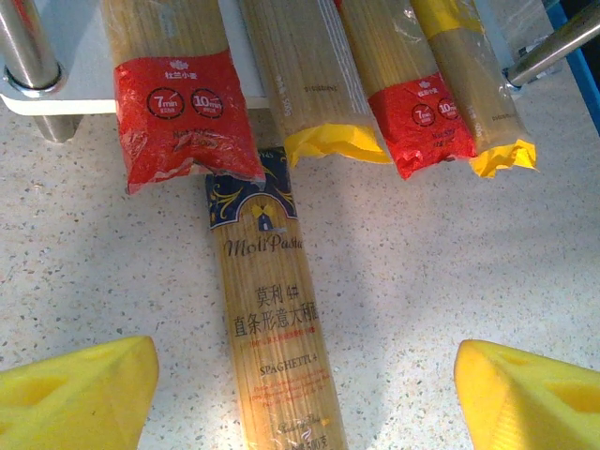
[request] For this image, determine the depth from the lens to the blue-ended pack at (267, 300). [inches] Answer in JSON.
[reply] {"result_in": 10.5}
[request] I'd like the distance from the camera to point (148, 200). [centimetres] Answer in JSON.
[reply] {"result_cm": 28.7}
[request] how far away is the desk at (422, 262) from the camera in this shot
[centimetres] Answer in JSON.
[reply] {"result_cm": 37.3}
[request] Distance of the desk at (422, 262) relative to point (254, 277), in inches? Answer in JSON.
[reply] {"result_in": 7.5}
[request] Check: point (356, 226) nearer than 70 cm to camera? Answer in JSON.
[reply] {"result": true}
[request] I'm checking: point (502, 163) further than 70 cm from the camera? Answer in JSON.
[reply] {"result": false}
